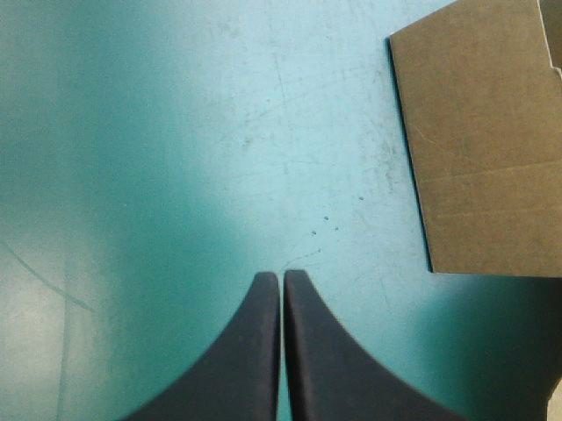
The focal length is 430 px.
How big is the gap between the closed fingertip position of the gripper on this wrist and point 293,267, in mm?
190

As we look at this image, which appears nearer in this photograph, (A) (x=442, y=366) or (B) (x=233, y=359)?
(B) (x=233, y=359)

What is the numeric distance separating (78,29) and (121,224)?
0.13m

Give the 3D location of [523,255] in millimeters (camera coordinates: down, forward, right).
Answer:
(39, 257, 144)

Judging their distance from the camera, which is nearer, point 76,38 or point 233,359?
point 233,359

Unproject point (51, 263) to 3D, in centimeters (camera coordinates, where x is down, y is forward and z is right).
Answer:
(4.9, 28.4, -14.6)

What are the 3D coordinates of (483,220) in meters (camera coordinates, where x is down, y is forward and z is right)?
(0.020, 0.276, 0.130)

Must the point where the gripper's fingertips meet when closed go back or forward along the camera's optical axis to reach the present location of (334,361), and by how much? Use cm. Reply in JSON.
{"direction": "back", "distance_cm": 4.6}

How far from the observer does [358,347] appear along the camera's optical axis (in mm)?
80

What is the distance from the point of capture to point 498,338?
330 millimetres

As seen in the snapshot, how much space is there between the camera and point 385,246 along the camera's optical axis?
12.54 inches

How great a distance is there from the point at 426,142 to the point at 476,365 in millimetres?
171

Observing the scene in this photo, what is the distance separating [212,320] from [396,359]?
13.6 centimetres

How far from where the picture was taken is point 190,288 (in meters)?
0.30

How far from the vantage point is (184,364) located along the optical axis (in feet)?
0.97

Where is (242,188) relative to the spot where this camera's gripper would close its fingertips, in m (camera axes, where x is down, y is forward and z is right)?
(-0.032, 0.184, -0.026)

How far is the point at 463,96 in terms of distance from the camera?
0.900 ft

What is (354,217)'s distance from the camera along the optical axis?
31.6 centimetres

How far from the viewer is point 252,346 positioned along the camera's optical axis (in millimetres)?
80

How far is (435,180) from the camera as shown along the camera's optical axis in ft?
1.01

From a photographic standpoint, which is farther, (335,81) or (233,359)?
(335,81)

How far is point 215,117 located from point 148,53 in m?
0.06

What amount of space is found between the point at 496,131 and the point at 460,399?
0.660 feet

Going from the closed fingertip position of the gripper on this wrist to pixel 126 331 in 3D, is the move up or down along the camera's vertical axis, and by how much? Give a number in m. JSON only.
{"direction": "down", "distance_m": 0.063}
